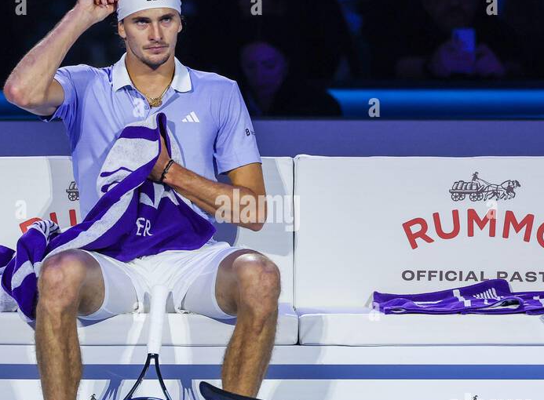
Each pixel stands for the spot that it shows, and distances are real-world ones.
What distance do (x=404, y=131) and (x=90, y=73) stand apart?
191cm

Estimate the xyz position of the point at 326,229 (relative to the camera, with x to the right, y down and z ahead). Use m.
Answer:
(0.19, 0.10, 9.84)

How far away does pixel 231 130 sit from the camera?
9.34 m

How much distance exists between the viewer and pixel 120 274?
8.48 meters

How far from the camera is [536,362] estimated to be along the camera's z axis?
28.1 ft

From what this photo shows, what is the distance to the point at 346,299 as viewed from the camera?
978 cm

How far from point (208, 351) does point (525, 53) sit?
2912 millimetres

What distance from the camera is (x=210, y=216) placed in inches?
370

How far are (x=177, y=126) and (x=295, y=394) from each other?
1145 mm

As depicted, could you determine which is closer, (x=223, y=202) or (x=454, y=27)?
(x=223, y=202)

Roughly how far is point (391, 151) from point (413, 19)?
0.52 metres

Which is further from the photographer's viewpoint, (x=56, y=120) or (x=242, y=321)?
(x=56, y=120)

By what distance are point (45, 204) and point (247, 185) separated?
0.95 metres

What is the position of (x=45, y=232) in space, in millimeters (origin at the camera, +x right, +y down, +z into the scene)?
(-696, 100, 8785)

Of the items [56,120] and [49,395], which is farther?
[56,120]

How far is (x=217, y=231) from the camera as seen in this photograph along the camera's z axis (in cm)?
994

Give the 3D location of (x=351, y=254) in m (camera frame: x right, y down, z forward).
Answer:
(0.27, 0.19, 9.83)

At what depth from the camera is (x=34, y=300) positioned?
27.2 feet

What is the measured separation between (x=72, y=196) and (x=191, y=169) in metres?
0.79

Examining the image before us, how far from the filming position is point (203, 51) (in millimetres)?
10978

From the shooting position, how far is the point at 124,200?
8.66 metres
